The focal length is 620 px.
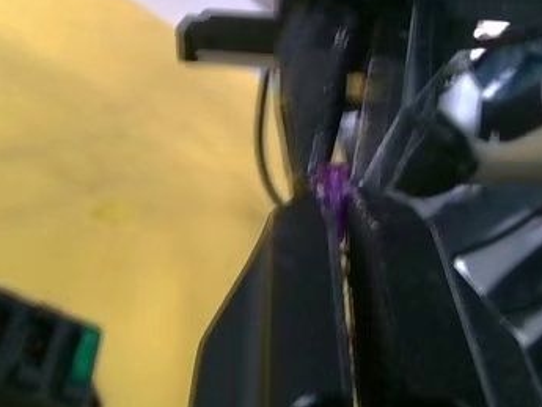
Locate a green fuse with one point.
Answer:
[80, 355]

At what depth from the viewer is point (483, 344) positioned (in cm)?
6.4

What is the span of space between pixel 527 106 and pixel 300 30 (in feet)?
0.84

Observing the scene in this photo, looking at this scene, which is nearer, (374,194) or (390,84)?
(374,194)

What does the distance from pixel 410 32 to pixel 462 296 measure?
0.11 m

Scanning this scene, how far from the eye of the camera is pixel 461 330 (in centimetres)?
6.4

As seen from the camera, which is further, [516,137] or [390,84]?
[516,137]

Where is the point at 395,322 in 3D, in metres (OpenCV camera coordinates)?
(0.012, 0.012, 0.064)

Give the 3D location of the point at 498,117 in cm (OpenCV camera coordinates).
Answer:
(14.0, -5.3, 38.1)

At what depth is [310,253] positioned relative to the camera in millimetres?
73

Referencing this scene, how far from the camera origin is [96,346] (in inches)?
8.56

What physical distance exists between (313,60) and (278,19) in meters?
0.04

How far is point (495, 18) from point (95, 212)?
20.8 centimetres

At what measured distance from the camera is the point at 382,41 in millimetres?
160

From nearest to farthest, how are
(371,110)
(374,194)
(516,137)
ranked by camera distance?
(374,194) → (371,110) → (516,137)

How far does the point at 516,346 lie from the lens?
0.214ft

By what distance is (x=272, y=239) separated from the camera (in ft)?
0.25

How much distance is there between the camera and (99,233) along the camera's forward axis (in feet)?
0.98
